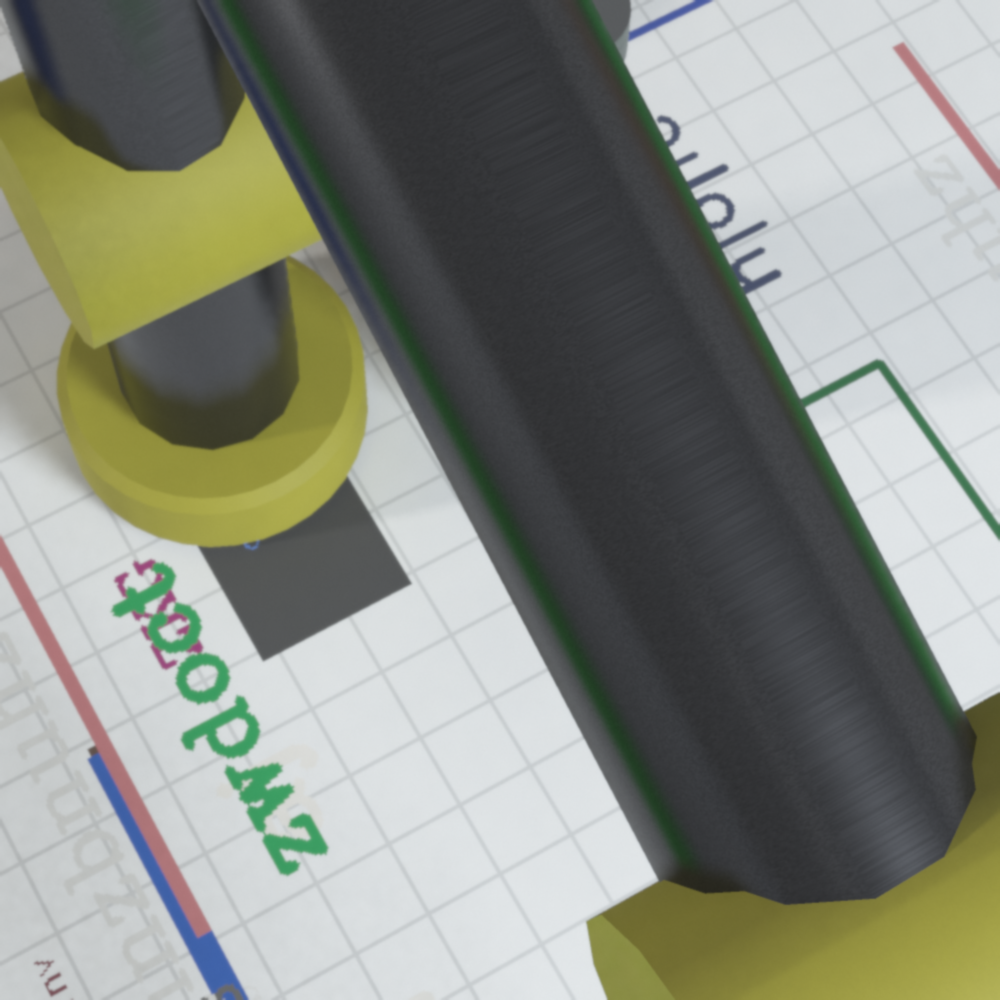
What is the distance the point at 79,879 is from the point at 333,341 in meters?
0.194

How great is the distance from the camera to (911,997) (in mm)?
392

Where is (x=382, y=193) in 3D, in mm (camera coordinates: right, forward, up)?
(-19, 405, 49)

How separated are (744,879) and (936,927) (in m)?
0.031

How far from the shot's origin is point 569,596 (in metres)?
0.408

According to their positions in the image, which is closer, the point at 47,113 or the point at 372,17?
the point at 372,17

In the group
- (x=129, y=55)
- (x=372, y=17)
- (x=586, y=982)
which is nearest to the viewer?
(x=372, y=17)

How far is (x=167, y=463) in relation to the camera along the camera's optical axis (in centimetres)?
81.8

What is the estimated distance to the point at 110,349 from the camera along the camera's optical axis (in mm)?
796

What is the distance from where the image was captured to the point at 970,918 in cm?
39.7

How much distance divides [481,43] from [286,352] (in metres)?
0.407

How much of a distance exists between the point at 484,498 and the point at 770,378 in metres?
0.051

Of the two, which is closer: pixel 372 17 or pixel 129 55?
pixel 372 17

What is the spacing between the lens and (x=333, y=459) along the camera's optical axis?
82.7 cm

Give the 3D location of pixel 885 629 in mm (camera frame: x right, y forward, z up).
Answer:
(63, 410, -21)

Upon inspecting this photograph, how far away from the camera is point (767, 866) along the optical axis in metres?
0.402

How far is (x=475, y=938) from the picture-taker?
2.597ft

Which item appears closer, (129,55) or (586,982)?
(129,55)

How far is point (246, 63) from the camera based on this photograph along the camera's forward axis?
41.6 cm

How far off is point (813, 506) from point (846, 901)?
0.064 meters

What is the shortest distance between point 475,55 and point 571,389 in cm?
5.5

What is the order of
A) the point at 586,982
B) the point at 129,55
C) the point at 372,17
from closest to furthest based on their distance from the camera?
1. the point at 372,17
2. the point at 129,55
3. the point at 586,982

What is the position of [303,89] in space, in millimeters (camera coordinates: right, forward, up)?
(-32, 407, 66)
